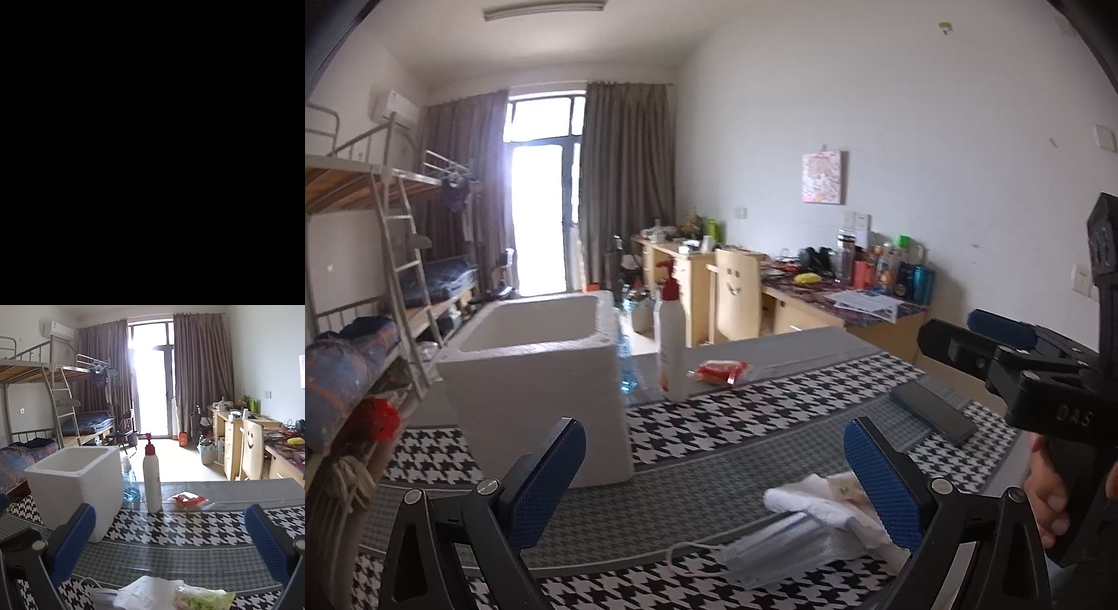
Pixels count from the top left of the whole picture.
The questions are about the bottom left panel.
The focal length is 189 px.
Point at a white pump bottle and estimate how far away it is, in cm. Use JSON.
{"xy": [153, 476], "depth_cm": 43.2}
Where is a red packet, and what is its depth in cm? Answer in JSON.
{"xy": [187, 500], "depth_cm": 46.9}
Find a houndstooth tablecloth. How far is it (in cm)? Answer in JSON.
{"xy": [200, 528], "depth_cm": 39.4}
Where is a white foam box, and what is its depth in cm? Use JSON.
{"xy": [77, 476], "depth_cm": 29.5}
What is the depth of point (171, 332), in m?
3.473
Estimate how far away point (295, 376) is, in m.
1.358
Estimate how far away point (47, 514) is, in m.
0.347
